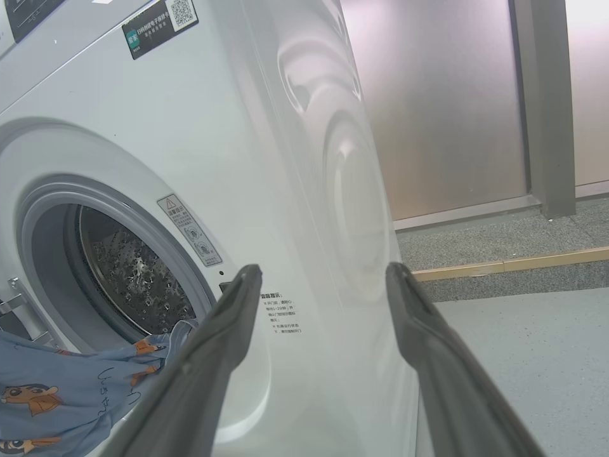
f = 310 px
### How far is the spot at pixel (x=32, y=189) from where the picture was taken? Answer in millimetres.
around 394 mm

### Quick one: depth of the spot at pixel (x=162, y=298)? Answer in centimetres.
around 55.9 cm

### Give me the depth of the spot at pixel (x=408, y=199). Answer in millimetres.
around 1149 mm

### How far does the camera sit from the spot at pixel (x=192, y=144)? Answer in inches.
around 10.4 in

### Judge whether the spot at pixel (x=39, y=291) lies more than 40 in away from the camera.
no

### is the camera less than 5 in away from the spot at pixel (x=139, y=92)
no

